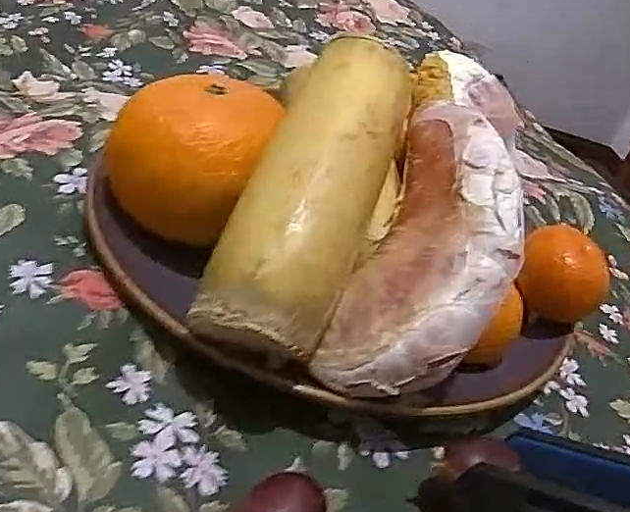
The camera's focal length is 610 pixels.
Work out how much farther the surface at (358,334) lies from the camera than the surface at (587,510) does.
Answer: Around 0.043 metres.
how far is the surface at (587,510) from the surface at (358,334) in real life
Answer: Around 0.074 metres.
Give me the depth of the surface at (2,347).
Answer: Around 0.149 metres.
Find the depth of the surface at (445,203).
Answer: Around 0.171 metres.
